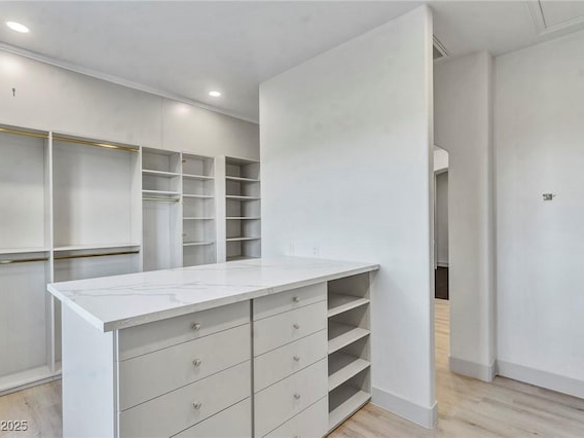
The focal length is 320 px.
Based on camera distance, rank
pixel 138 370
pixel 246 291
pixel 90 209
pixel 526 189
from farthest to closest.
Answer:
pixel 90 209 > pixel 526 189 > pixel 246 291 > pixel 138 370

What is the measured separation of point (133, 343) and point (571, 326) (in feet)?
10.1

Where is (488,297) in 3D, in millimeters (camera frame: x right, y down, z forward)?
(1686, 673, 2723)

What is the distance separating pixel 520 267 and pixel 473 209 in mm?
623

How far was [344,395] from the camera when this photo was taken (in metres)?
2.43

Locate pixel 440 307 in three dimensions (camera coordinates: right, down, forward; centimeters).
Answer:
(220, 132, 472)

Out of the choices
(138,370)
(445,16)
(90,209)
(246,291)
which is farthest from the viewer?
(90,209)

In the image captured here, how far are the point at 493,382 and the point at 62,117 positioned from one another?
14.7ft

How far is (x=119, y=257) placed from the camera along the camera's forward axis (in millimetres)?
3427

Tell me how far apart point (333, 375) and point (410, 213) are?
1.24 m

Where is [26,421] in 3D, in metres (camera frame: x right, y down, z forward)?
(-1.84, 1.40, 2.27)

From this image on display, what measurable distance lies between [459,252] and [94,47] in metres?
3.66

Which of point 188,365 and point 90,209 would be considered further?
point 90,209

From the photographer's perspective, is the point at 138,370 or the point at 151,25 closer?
the point at 138,370

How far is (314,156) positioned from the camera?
2858mm

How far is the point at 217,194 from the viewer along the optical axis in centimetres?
415

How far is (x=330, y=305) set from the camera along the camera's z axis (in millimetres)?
2305

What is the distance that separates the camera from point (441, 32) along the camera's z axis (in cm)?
247

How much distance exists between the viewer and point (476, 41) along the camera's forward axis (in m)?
2.59

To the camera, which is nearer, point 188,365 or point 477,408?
point 188,365

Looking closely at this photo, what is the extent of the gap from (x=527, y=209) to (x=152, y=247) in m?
3.79

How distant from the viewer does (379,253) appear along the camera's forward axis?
2.39 meters

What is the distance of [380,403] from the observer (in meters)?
2.36
